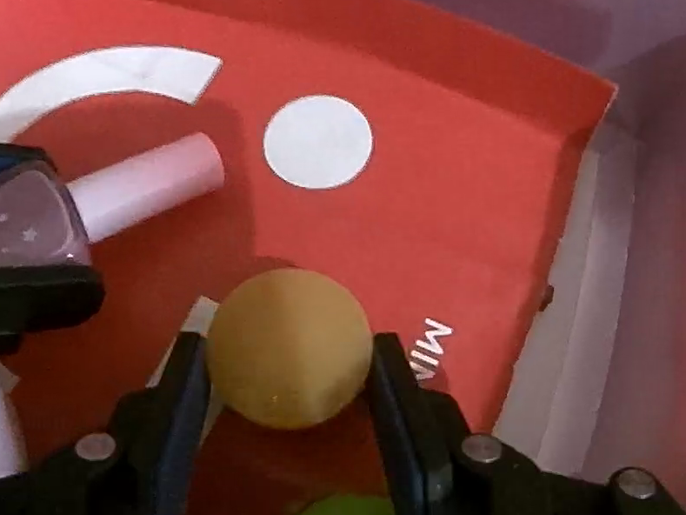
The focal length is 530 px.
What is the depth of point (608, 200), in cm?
14.2
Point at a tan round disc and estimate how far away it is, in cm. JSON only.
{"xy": [289, 358], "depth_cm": 11.3}
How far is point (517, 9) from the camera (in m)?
0.136
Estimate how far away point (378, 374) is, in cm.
10.6
